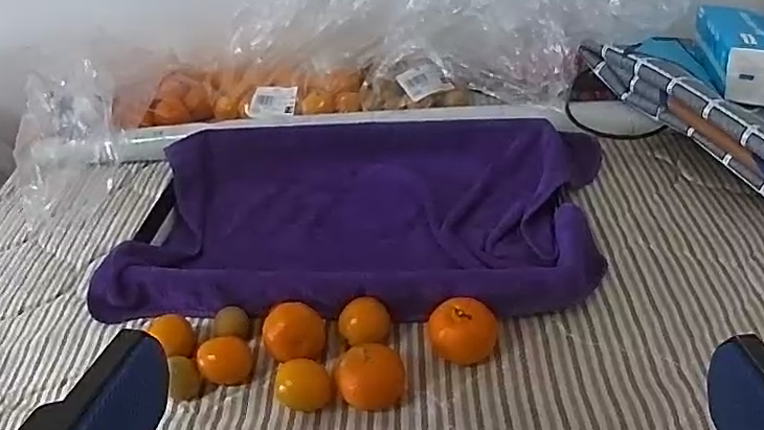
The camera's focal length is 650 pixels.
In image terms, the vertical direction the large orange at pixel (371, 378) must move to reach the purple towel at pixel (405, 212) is up.
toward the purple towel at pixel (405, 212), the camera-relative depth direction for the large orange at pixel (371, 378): farther
